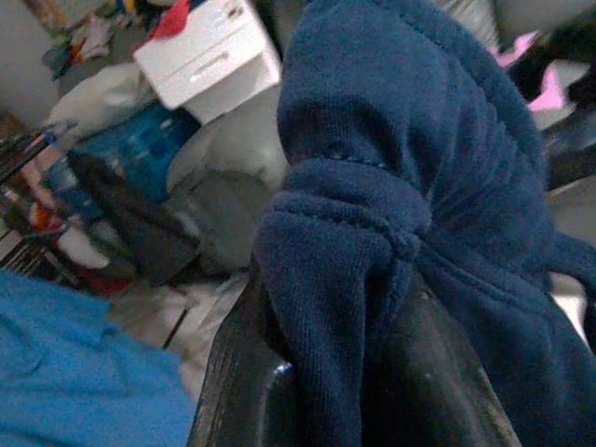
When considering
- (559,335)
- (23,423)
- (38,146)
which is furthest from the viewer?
(38,146)

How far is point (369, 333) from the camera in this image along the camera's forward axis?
0.198 feet

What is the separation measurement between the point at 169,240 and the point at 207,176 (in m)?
0.26

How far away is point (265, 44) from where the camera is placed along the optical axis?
3.636 ft

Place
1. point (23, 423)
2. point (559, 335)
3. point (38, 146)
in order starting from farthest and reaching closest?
1. point (38, 146)
2. point (23, 423)
3. point (559, 335)

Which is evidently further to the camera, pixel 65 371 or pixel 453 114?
pixel 65 371

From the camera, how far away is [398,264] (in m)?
0.06

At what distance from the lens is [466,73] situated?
0.09 metres

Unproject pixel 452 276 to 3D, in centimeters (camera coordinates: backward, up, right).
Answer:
(-10.2, -1.4, 4.1)

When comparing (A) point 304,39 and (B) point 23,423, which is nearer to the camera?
(A) point 304,39

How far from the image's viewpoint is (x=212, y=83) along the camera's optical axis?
3.640ft

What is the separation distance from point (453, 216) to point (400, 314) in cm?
4.8

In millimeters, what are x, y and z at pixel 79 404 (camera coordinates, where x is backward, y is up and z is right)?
(-723, -349, -424)

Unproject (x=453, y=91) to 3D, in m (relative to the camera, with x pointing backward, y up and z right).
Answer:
(-0.083, 0.029, 0.034)

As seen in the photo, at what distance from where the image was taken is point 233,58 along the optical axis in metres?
1.09

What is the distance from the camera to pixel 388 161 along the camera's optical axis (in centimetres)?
7.1

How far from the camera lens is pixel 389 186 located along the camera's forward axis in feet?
0.22

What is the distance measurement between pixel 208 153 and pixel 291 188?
1.03 meters

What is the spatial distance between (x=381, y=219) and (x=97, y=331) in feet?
3.31

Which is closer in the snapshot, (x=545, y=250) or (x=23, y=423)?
(x=545, y=250)

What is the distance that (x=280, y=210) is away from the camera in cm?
6.6

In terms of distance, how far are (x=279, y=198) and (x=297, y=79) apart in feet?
0.08
